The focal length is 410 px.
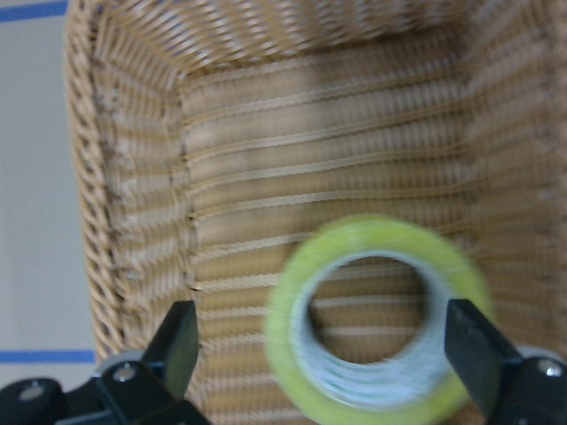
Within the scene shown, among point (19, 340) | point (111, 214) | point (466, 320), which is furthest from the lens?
point (19, 340)

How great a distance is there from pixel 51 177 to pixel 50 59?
0.085 metres

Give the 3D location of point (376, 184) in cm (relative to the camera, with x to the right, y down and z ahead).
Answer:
(5.4, -1.7, 26.0)

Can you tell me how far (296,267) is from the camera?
0.664 feet

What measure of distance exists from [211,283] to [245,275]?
24mm

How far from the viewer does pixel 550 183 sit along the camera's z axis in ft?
0.660

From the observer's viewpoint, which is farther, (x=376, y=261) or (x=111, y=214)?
(x=376, y=261)

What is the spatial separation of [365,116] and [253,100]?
72 millimetres

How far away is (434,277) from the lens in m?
0.206

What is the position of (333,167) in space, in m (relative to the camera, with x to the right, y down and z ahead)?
(0.027, -0.027, 0.262)

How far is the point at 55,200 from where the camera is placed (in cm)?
30.6

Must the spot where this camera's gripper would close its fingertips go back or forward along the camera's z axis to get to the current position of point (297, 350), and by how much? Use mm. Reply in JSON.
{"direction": "forward", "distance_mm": 46}

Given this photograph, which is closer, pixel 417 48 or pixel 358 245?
pixel 358 245

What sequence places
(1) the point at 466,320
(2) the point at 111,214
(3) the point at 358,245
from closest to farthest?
(1) the point at 466,320
(3) the point at 358,245
(2) the point at 111,214

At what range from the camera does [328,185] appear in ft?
0.863

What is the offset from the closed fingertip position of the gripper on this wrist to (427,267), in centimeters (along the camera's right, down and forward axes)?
(5.6, -1.1, 4.5)

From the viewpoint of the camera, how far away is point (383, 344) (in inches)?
10.43

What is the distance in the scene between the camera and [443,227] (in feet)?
0.850

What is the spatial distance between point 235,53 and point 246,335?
18.2 cm

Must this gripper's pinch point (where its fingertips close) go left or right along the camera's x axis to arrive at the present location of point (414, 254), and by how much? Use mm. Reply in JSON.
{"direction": "right", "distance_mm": 49}

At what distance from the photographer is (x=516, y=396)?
8.8 centimetres

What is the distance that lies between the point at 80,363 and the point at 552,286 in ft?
1.051

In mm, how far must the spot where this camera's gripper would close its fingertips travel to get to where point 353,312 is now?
114

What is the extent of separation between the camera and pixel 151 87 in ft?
0.854

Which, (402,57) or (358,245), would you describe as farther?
(402,57)

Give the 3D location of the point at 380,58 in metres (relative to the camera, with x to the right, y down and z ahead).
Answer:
(0.055, -0.094, 0.255)

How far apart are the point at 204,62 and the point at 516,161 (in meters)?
0.195
